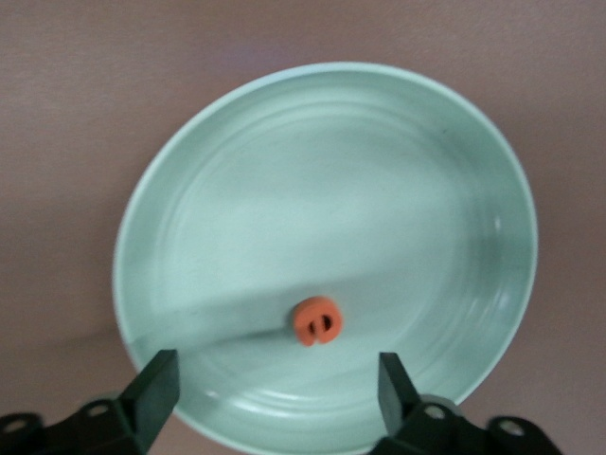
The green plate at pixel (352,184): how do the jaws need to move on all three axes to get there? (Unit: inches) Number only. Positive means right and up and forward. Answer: +1.3, +3.1, +0.9
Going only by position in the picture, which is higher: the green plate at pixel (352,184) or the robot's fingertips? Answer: the green plate at pixel (352,184)
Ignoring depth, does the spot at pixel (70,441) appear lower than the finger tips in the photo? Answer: yes
